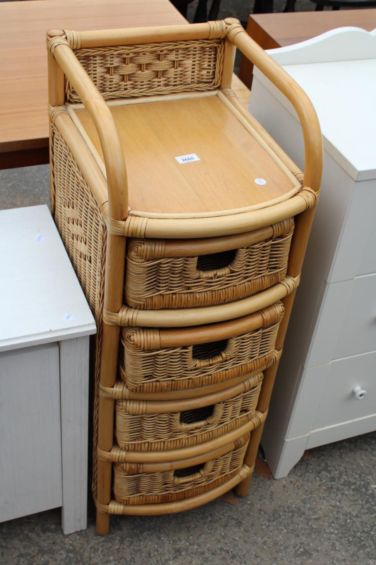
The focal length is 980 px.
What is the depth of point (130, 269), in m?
1.648
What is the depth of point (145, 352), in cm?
174.4
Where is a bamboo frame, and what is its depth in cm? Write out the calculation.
Pixel: (181, 227)
Edge pixels: (177, 26), (181, 508)
Size in pixels = sqrt((181 - 177)^2 + (508 - 26)^2) = 482 px
Physical size: about 85.5 cm
Depth = focal length * physical size / size in pixels = 980 * 85.5 / 482 = 173.8 cm
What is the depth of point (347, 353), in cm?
210.8
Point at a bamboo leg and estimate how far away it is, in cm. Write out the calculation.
Pixel: (110, 372)
Edge pixels: (101, 532), (117, 236)
Size in pixels = sqrt((117 - 101)^2 + (532 - 236)^2) = 296 px
Physical size: about 54.3 cm
Depth = focal length * physical size / size in pixels = 980 * 54.3 / 296 = 179.8 cm
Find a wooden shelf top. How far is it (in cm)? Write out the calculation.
Pixel: (194, 177)
Edge pixels: (80, 122), (297, 190)
Size in pixels = sqrt((297 - 80)^2 + (190 - 122)^2) = 227 px
Physical size: about 41.8 cm
Depth = focal length * physical size / size in pixels = 980 * 41.8 / 227 = 180.5 cm
